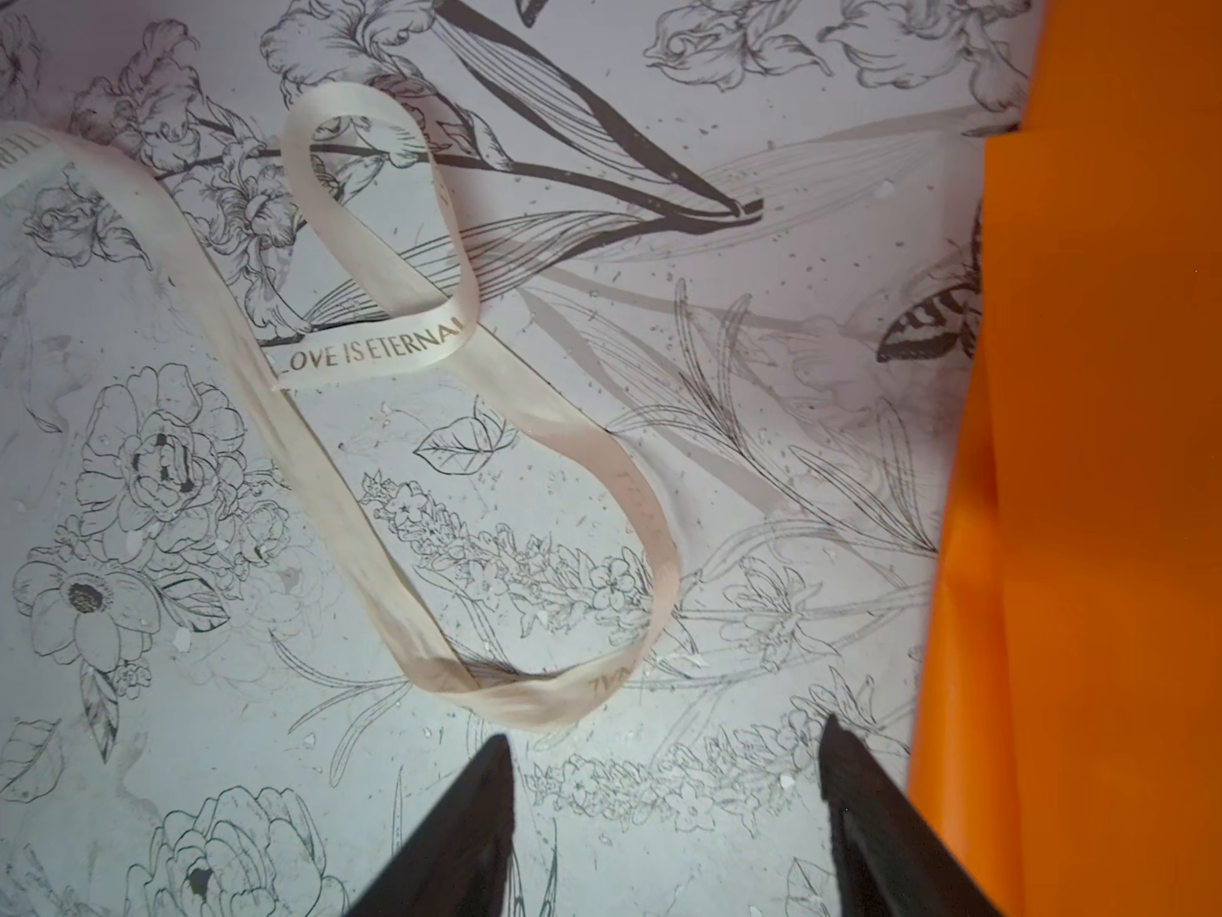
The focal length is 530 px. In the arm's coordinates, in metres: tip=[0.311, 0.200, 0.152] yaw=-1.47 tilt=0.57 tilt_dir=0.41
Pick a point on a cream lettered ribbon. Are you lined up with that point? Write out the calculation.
Cream lettered ribbon: at (383, 360)
Where the gripper would land: (722, 607)
Error right in the image ≈ -0.164 m
Error up in the image ≈ 0.108 m
Image right, in the arm's axes = (cos(yaw), sin(yaw)) = (cos(-1.47), sin(-1.47)) = (0.101, -0.995)
Image up, in the arm's axes = (-sin(yaw), cos(yaw)) = (0.995, 0.101)
Move = error right × image right + error up × image up = -0.164 × (0.101, -0.995) + 0.108 × (0.995, 0.101) = (0.091, 0.174) m
Goal = tip + move = (0.311, 0.200) + (0.091, 0.174) = (0.402, 0.374) m
Length of the move = √(0.091² + 0.174²) = 0.196 m
Lined up (within 0.02 m)? 0.196 ≥ 0.02, so no
